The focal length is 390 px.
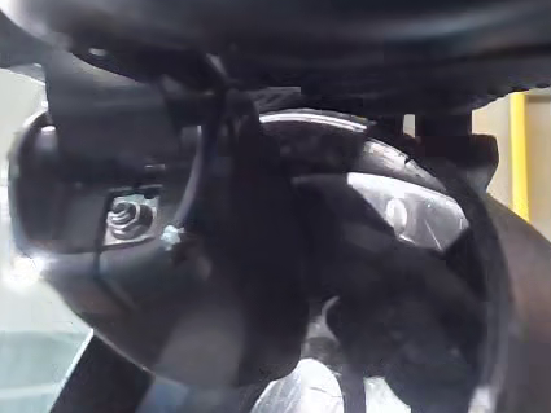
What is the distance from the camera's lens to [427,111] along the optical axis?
9.1 centimetres

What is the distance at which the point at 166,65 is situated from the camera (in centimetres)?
6.6

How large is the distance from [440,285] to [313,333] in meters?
0.035

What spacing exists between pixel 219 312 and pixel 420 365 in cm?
4.9

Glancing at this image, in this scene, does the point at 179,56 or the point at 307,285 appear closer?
the point at 179,56

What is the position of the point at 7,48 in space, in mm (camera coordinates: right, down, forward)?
(-47, -28, 71)

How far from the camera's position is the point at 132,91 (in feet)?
0.224

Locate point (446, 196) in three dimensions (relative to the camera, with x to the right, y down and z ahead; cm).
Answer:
(4.2, -0.2, 9.3)

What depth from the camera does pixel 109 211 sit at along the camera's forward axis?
0.078 meters

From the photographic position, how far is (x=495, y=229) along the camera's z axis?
8.0cm

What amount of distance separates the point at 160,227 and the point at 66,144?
22mm

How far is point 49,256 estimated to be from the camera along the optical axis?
0.080m

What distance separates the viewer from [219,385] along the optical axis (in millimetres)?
100

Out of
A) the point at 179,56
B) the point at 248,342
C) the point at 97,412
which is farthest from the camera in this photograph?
the point at 97,412

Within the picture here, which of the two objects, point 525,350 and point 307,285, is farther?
point 307,285

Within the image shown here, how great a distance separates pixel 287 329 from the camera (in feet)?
0.322

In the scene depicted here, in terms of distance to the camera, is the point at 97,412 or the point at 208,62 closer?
the point at 208,62

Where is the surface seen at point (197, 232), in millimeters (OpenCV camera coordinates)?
(-14, 5, 75)

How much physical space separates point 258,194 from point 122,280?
0.103ft

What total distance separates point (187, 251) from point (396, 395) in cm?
6.5

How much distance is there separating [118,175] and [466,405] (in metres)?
0.088

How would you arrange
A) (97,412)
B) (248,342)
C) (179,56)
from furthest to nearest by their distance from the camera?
1. (97,412)
2. (248,342)
3. (179,56)

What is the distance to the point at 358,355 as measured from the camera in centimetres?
9.9
